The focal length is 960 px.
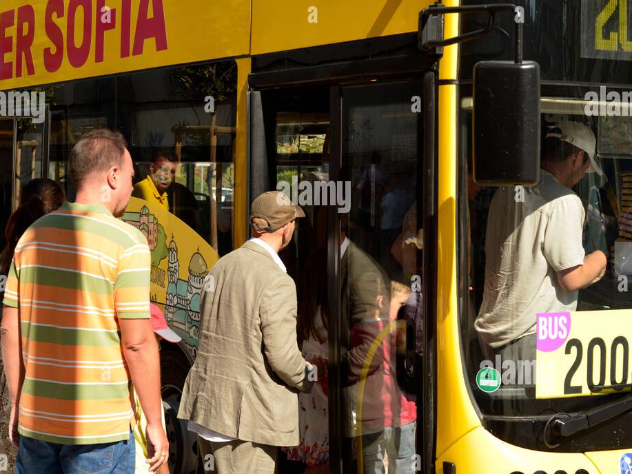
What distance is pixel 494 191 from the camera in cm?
370

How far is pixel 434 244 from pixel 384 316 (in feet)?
1.89

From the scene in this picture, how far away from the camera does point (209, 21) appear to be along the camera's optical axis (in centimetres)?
530

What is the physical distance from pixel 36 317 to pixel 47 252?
0.25 meters

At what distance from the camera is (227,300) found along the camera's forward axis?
14.2 ft

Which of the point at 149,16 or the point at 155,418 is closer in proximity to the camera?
the point at 155,418

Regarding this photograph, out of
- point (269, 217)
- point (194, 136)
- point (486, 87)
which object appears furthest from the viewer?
point (194, 136)

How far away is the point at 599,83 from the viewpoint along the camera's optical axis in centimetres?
369

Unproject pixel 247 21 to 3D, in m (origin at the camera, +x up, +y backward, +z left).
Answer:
(1.13, -4.99, 0.36)

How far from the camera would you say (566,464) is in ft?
11.8

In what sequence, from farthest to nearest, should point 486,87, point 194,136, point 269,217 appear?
point 194,136, point 269,217, point 486,87

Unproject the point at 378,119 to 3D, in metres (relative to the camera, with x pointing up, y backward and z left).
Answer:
(0.51, -4.20, -0.27)

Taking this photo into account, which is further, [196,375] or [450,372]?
[196,375]

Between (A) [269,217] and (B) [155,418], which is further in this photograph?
(A) [269,217]

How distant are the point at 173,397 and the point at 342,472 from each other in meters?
1.76

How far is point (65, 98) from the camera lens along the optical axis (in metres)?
6.85

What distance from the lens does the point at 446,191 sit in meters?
3.71

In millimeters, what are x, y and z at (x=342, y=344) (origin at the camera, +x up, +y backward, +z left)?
(-484, -4350, -121)

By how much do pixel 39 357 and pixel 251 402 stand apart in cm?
107

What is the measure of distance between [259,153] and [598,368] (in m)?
2.02

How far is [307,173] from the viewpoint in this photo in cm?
464

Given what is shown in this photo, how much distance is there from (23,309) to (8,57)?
187 inches

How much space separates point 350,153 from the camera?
4348 millimetres
